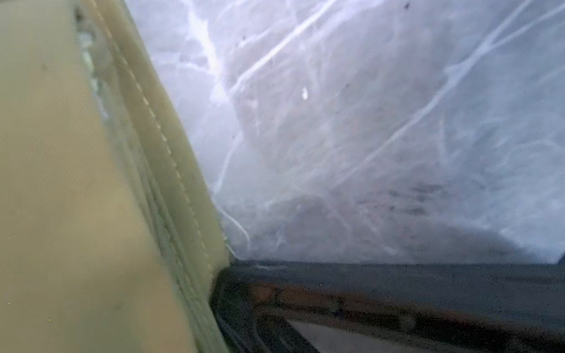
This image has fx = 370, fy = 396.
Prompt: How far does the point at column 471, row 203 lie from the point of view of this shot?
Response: 0.125 meters.

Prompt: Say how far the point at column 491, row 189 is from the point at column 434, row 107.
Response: 0.028 meters.

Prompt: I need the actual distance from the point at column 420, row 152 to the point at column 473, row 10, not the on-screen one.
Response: 0.038 meters.

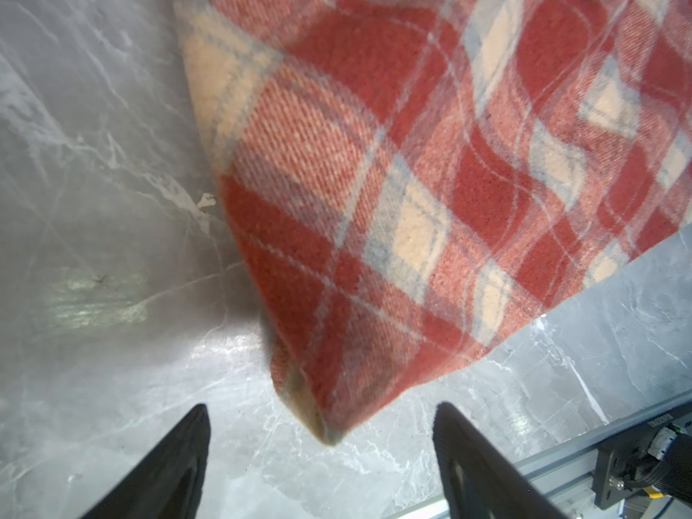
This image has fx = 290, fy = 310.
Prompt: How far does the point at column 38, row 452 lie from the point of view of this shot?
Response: 0.113 meters.

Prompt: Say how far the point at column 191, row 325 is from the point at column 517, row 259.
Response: 0.196 meters.

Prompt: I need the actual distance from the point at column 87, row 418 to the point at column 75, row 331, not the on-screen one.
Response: 0.037 meters.

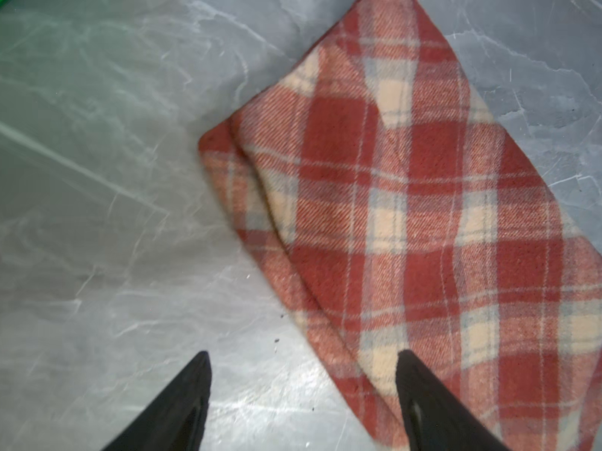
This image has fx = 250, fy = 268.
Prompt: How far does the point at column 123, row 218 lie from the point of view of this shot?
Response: 0.162 meters.

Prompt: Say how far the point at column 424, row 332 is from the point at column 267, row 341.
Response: 0.119 meters.

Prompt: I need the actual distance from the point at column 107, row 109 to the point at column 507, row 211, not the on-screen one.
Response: 0.308 meters.

